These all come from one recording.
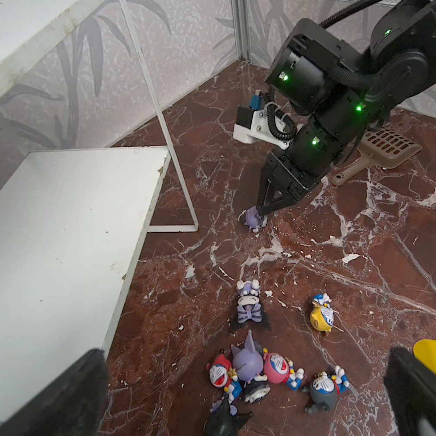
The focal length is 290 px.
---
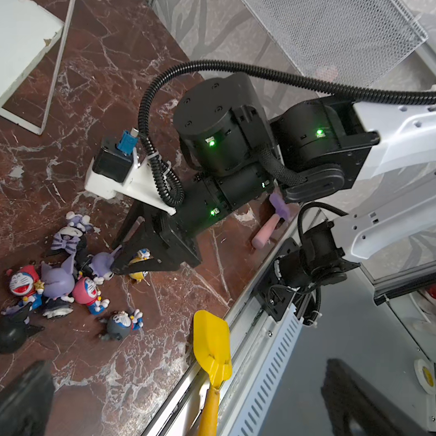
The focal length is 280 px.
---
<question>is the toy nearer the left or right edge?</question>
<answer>left</answer>
